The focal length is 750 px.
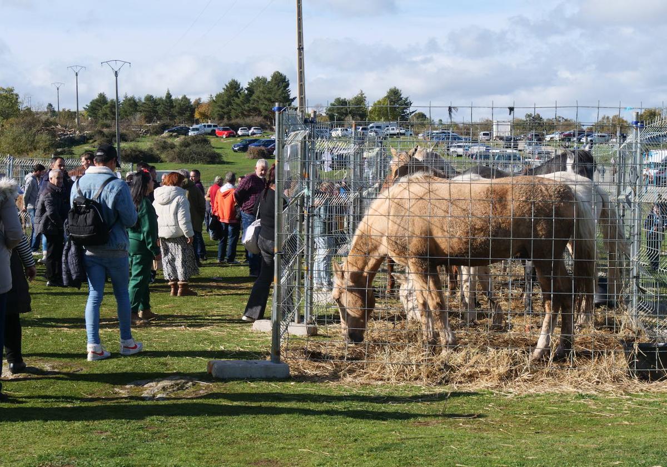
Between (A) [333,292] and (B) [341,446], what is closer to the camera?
(B) [341,446]

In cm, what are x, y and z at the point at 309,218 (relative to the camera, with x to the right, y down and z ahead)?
(-27, -17, 859)

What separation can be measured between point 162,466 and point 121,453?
37 centimetres

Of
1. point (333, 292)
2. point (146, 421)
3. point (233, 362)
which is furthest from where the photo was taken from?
point (333, 292)

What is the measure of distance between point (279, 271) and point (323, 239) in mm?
2387

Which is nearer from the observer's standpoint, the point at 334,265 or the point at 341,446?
the point at 341,446

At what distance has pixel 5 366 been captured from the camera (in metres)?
6.93

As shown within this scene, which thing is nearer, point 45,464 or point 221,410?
point 45,464

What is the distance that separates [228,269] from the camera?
15031 mm

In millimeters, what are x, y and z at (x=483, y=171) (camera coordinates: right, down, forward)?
(2117, -876, 10609)

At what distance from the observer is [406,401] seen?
6090 mm

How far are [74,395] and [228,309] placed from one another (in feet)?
15.0

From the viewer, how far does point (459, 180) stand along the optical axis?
7.39 meters

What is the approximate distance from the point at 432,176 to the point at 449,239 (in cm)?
80

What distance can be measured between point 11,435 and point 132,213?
8.91 ft

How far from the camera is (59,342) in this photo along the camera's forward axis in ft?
26.7

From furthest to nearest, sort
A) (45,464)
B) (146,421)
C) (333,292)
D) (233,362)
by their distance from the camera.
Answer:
(333,292)
(233,362)
(146,421)
(45,464)

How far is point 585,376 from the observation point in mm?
6715

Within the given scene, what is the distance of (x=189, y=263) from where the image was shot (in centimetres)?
1151

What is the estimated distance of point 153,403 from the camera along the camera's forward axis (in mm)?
5848

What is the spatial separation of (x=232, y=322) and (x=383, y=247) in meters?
2.92

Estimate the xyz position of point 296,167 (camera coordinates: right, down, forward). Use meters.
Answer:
(-0.39, -0.71, 8.00)

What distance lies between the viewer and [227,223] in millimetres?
15367
